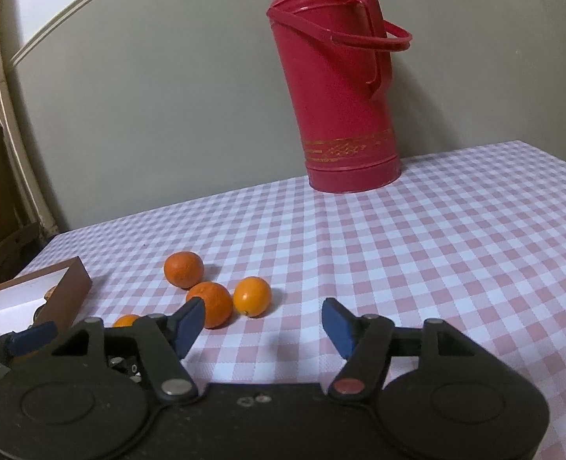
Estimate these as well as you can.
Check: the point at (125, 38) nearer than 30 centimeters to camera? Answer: no
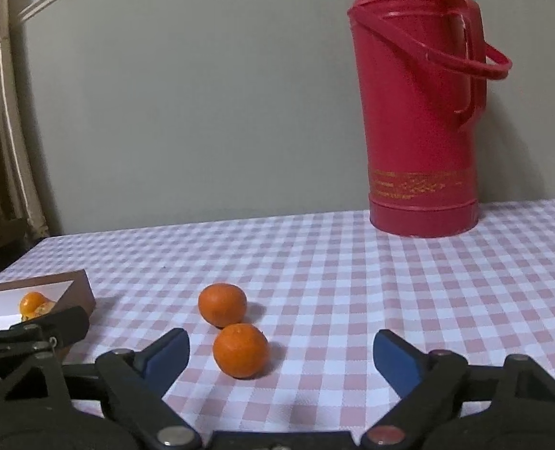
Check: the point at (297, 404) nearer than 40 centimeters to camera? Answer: yes
